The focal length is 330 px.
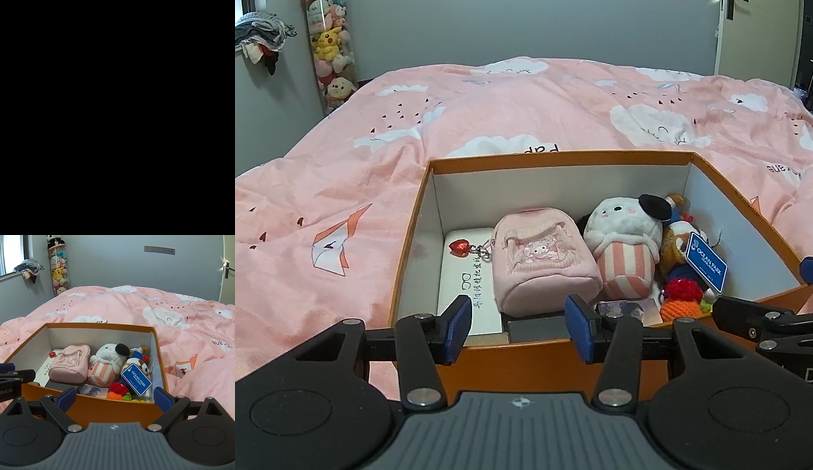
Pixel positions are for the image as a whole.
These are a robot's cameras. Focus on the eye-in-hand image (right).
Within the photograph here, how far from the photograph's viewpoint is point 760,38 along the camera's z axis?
4.211 feet

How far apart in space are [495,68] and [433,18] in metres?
0.798

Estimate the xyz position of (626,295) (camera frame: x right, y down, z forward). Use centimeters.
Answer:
(9.3, 5.6, 28.3)

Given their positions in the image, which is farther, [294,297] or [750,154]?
[750,154]

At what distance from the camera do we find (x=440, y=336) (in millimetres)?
94

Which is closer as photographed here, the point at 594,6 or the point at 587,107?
the point at 587,107

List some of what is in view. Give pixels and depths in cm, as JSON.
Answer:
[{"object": "pink duvet", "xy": [301, 195], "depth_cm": 37.9}, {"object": "red heart charm", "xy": [459, 247], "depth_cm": 31.8}, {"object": "orange box", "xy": [559, 160], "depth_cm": 30.3}]

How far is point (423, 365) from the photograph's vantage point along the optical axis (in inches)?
2.85

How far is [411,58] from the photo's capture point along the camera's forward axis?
143.1 cm

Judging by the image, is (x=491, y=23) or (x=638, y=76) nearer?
(x=638, y=76)

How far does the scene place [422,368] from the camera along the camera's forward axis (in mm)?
71

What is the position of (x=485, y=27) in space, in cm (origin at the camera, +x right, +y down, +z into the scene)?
(-19.0, -102.9, 135.8)

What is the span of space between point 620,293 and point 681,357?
0.705 feet

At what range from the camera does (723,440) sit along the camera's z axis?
4.1 cm

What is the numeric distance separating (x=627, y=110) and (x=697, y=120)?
6.72 inches

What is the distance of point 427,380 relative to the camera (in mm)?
66

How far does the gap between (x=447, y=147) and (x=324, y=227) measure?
0.199 metres

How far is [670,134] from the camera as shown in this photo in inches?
20.36
